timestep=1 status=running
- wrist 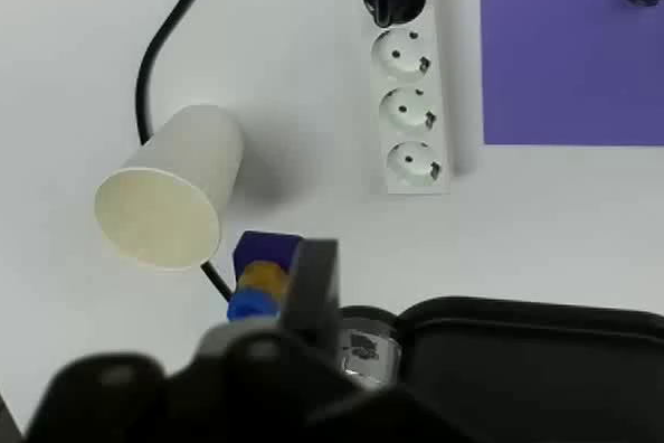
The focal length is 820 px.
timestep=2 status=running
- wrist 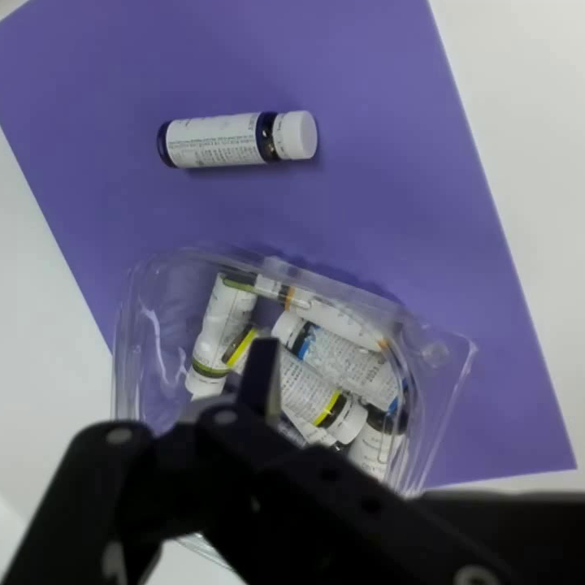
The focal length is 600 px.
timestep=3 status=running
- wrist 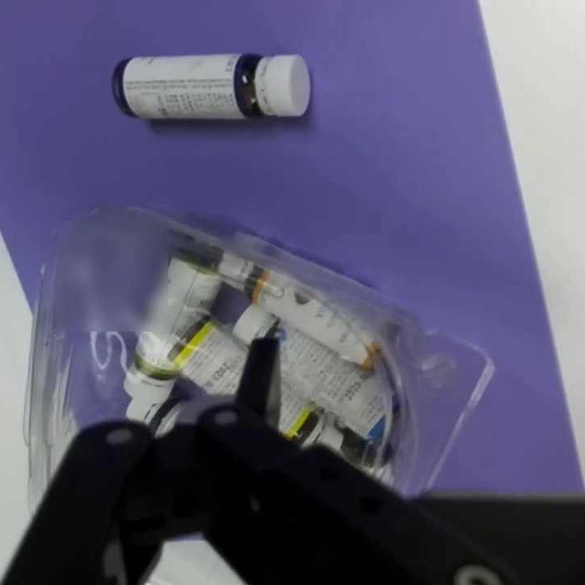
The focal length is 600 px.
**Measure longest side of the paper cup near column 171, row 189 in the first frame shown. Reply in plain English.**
Lengthwise, the paper cup near column 171, row 189 in the first frame shown comes in at around 12.0 cm.

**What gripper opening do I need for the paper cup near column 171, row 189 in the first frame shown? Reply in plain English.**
The true width of the paper cup near column 171, row 189 in the first frame shown is 7.4 cm.

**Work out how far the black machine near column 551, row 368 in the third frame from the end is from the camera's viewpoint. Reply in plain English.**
The scene depth at the black machine near column 551, row 368 in the third frame from the end is 66.5 cm.

